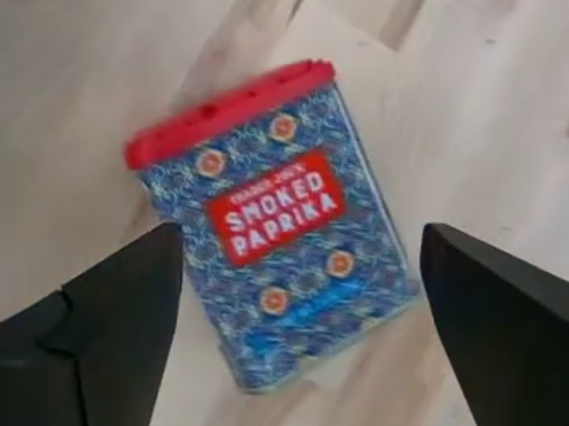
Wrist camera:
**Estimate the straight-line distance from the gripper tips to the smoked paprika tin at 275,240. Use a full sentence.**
The separation between the fingertips and the smoked paprika tin at 275,240 measures 0.040 m.

